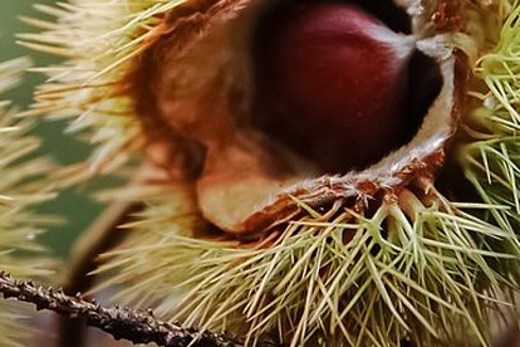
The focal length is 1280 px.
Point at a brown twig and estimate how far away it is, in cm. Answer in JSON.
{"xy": [5, 283], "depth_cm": 12.3}
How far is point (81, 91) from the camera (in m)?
0.146
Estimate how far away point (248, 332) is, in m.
0.130
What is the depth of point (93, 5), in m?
0.144
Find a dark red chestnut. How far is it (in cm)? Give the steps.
Position in the image: (333, 82)
Edges: (287, 3), (378, 159)
Size in pixels = sqrt((378 - 287)^2 + (159 - 3)^2) = 181 px
Actual size ≈ 2.0 cm
Distance from the camera = focal length * actual size / size in pixels = 1280 * 2.0 / 181 = 14.1 cm
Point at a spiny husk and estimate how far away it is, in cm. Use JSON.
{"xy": [508, 115], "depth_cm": 12.9}
